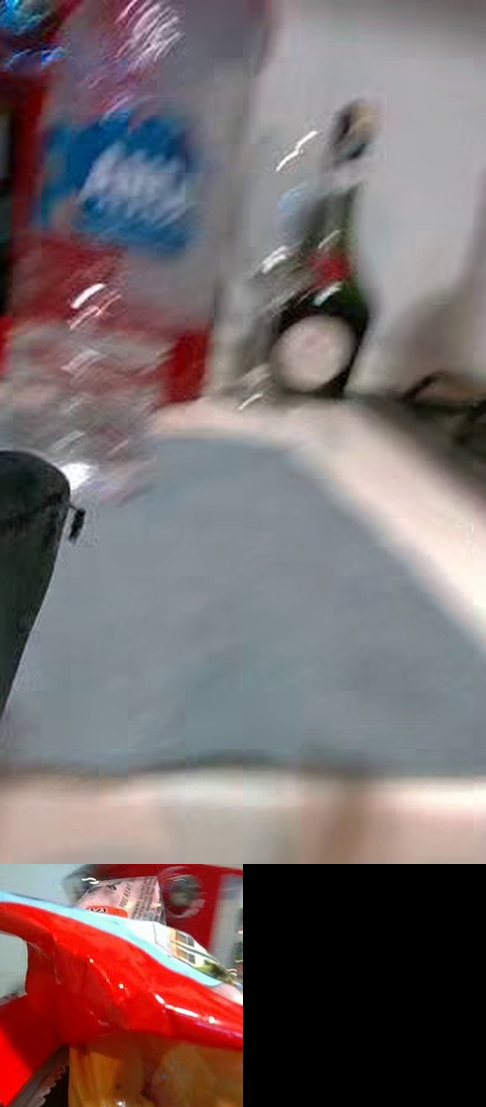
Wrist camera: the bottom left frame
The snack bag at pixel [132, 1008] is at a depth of 6 cm.
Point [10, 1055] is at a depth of 6 cm.
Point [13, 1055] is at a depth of 6 cm.
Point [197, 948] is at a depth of 8 cm.
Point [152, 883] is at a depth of 12 cm.
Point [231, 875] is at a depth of 46 cm.
